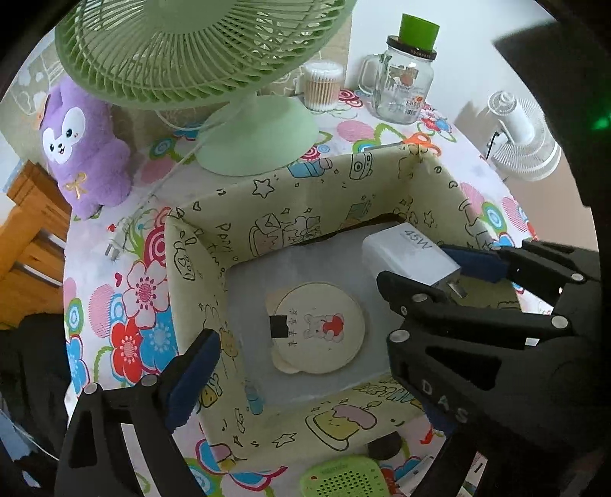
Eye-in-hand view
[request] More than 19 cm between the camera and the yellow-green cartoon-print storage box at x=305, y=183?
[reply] no
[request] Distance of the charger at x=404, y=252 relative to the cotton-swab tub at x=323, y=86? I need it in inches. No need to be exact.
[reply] roughly 11 in
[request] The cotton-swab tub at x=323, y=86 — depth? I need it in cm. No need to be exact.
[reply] roughly 27 cm
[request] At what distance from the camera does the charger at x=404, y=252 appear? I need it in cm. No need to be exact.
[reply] roughly 14 cm
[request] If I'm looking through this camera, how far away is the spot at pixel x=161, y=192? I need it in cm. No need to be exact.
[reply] roughly 25 cm
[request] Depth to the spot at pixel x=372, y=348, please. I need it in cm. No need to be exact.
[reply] roughly 18 cm
